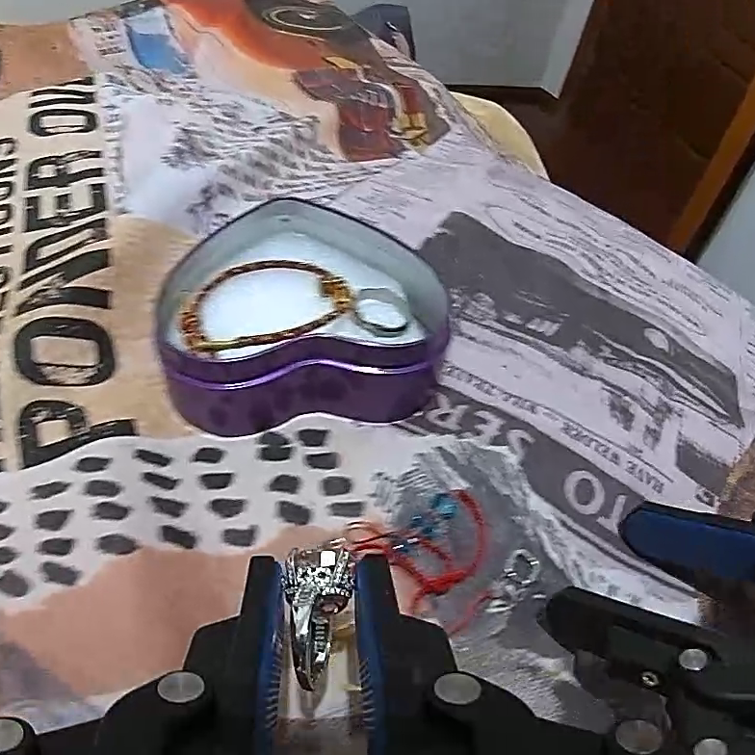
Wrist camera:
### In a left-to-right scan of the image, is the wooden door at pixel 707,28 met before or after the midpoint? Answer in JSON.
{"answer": "after"}

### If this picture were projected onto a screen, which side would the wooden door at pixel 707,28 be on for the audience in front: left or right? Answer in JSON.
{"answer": "right"}

